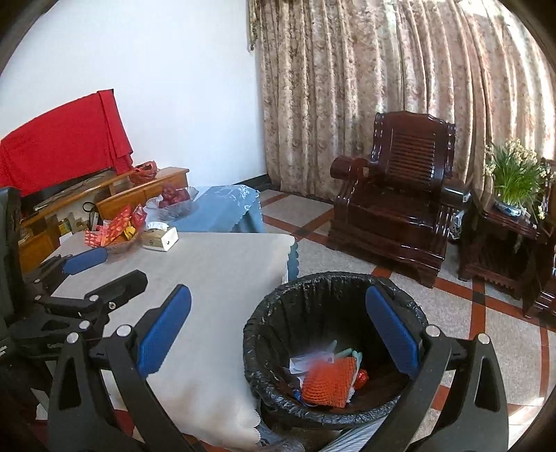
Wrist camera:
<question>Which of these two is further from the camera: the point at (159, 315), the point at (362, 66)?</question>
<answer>the point at (362, 66)</answer>
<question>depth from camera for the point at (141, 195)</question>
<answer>4.5 feet</answer>
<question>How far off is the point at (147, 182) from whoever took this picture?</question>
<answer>4.6 feet</answer>
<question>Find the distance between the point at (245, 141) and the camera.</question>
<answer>8.1 feet</answer>
